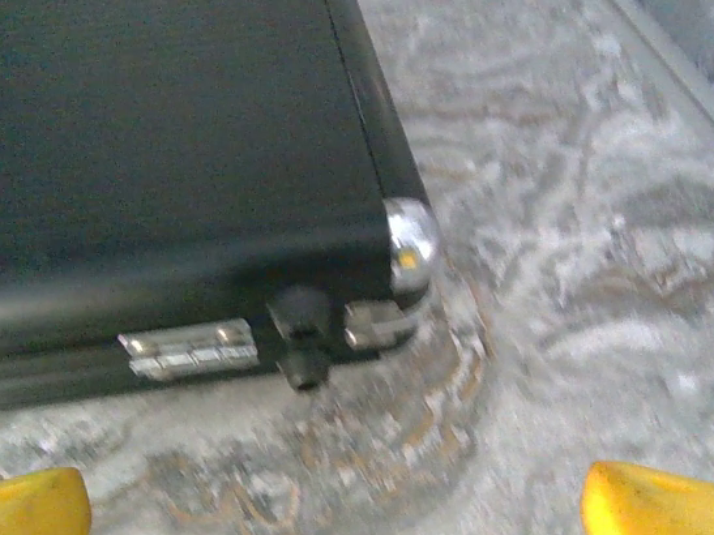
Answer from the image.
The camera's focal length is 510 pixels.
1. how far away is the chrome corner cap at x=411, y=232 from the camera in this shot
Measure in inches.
4.8 inches
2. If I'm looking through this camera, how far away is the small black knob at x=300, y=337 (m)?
0.124 meters
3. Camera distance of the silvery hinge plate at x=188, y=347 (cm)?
12.6 centimeters
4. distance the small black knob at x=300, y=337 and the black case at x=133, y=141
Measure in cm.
6.8 centimeters
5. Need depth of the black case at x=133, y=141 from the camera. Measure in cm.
13.3 centimeters
